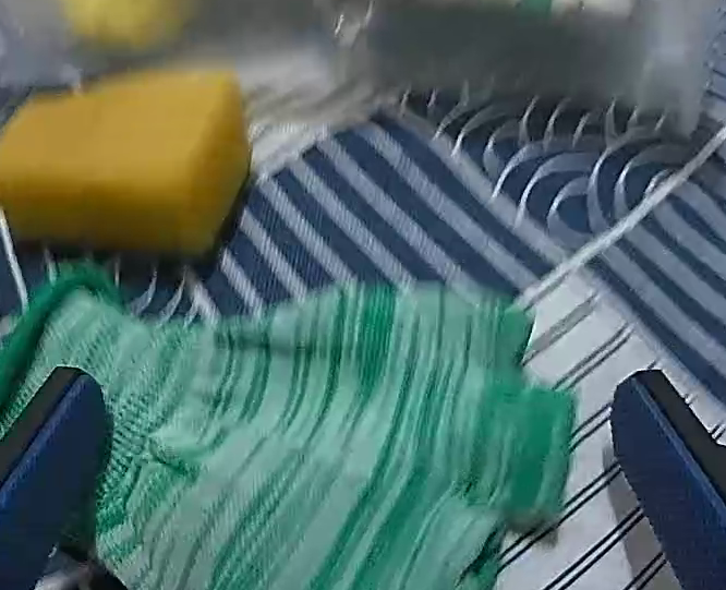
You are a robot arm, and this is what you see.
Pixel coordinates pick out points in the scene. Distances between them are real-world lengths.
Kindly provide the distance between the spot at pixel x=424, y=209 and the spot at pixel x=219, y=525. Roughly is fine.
They're about 9 centimetres apart.

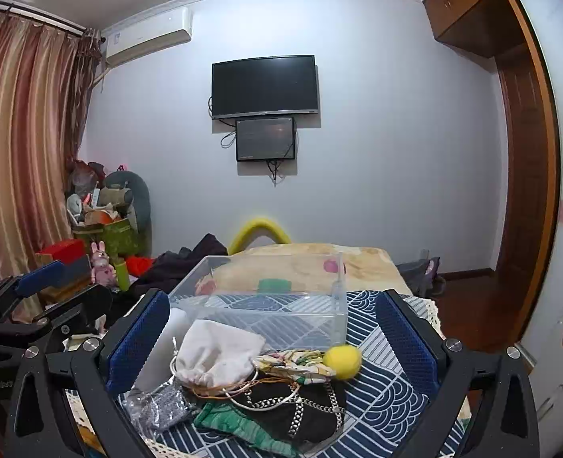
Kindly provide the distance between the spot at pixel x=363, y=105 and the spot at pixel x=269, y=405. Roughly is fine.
They're about 176 centimetres apart.

